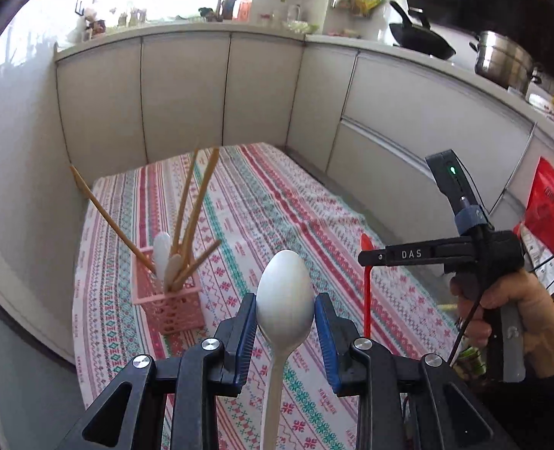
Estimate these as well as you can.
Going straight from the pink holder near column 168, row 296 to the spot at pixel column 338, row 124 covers 1024 mm.
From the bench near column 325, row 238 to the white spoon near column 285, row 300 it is 366 mm.
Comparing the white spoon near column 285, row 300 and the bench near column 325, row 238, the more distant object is the bench.
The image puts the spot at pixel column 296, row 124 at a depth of 1268 mm.
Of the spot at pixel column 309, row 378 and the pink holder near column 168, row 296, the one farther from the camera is the spot at pixel column 309, row 378.
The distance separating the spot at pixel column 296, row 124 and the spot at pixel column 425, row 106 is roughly 779 mm.
